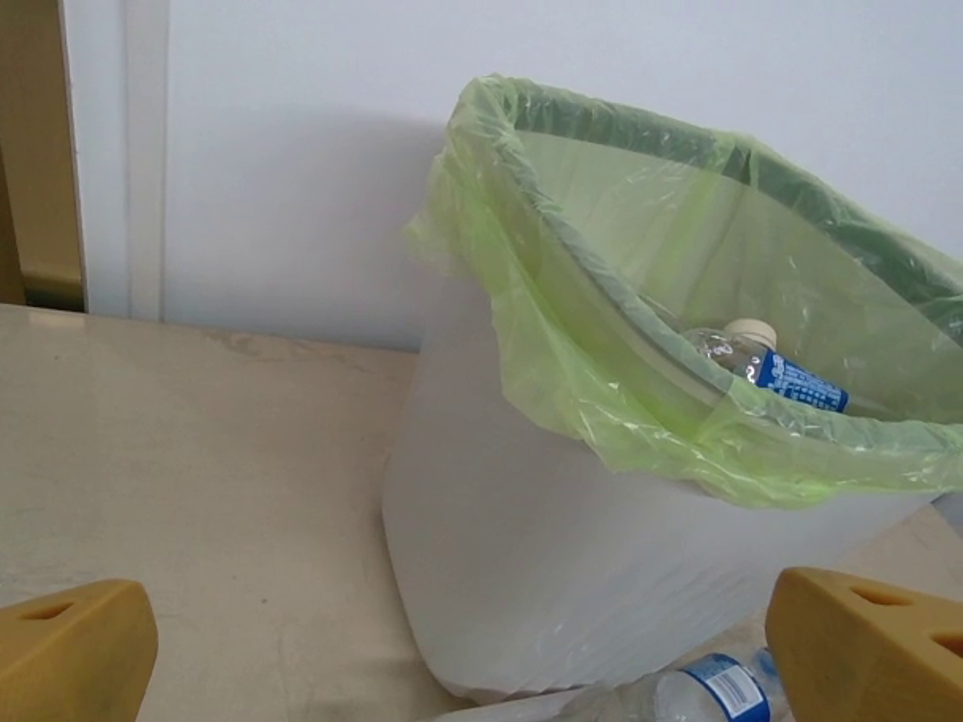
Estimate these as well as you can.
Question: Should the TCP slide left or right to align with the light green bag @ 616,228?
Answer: Right

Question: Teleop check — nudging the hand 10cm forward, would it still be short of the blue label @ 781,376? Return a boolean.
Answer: True

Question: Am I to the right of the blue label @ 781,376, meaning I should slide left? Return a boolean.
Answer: False

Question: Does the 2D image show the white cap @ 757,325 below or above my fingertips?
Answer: Above

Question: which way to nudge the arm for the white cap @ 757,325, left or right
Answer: Right

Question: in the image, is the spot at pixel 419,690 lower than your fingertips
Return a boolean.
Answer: True

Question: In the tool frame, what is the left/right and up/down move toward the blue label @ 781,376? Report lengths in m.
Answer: 0.157m right / 0.058m down

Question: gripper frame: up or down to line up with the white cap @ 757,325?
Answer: Down

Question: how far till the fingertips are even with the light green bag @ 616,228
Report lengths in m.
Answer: 0.333m

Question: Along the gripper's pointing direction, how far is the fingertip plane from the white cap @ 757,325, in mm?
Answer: 291mm

